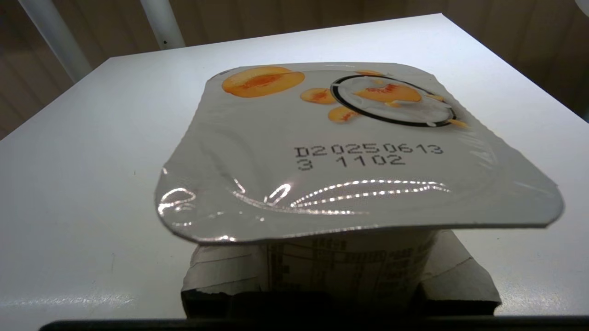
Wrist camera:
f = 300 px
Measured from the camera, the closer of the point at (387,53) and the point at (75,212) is the point at (75,212).
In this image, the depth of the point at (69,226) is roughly 0.293 meters.
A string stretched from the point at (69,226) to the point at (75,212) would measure 0.015 meters.
